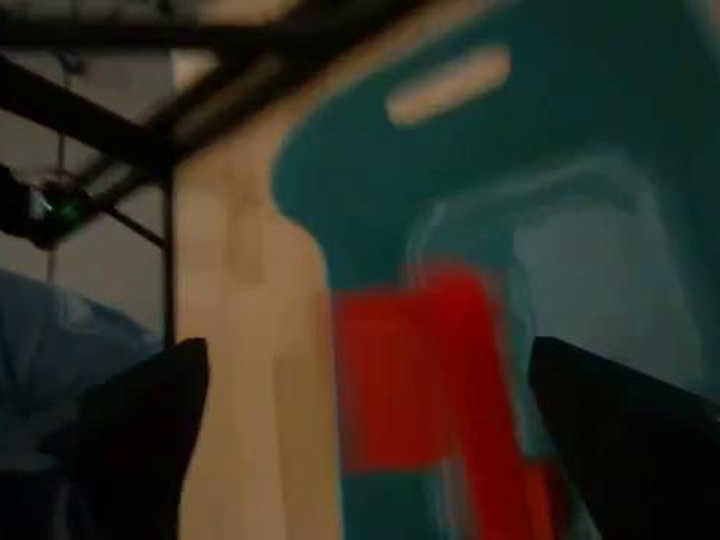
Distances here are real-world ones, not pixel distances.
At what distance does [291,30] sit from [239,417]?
315mm

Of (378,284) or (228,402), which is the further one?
(228,402)

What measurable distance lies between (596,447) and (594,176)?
0.221m

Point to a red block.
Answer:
(425, 381)

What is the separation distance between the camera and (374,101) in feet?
0.803

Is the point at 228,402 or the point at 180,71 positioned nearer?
the point at 228,402

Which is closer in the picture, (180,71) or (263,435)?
(263,435)

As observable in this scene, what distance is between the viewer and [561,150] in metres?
0.272

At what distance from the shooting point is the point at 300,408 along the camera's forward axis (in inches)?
14.16

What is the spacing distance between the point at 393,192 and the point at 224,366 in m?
0.222

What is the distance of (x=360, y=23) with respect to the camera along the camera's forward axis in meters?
0.385

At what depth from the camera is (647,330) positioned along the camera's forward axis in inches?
9.87

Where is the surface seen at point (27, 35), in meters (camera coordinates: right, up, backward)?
(-0.248, 0.175, -0.344)

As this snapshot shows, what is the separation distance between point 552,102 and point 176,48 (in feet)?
0.943

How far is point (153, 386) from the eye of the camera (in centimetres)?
8.0

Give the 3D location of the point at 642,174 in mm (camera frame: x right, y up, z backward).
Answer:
(148, 50, -266)

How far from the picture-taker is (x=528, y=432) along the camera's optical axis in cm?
26.7

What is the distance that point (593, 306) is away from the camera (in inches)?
10.41
